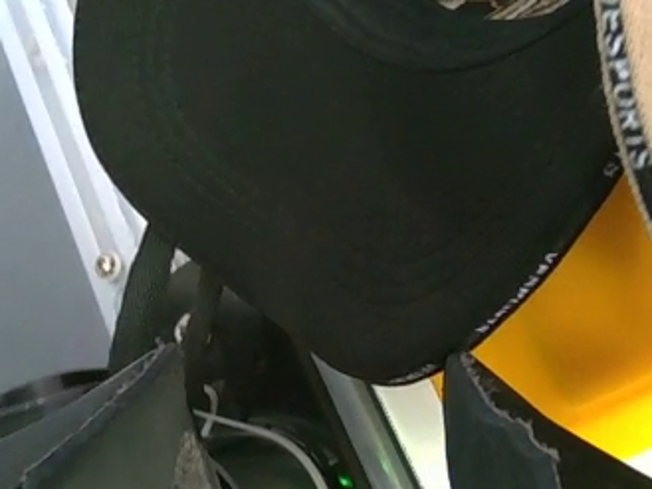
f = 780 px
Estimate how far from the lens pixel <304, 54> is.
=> 20.0 centimeters or so.
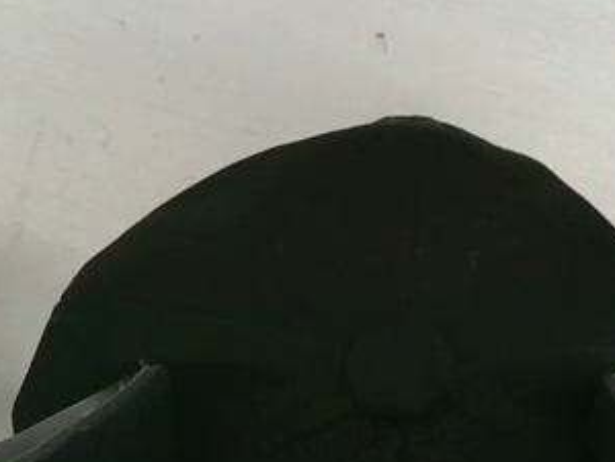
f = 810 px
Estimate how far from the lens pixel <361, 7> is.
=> 40.0 centimeters or so.
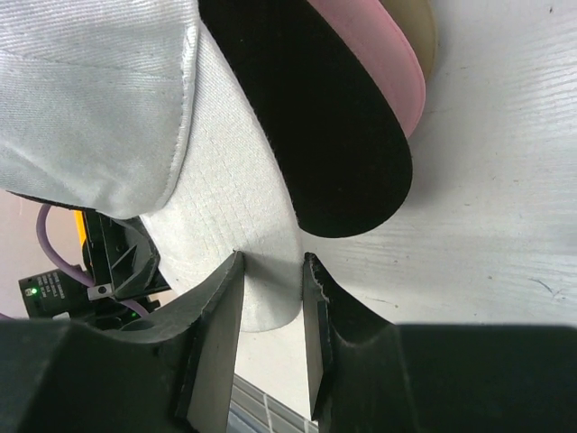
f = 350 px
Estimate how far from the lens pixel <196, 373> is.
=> 7.2 centimeters or so.
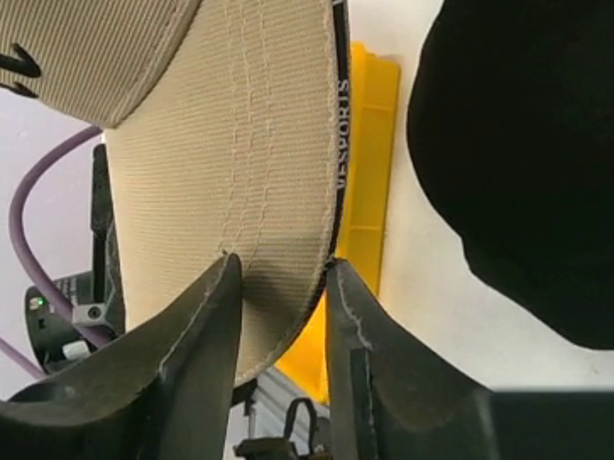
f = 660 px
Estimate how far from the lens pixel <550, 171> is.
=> 19.4 centimeters or so.
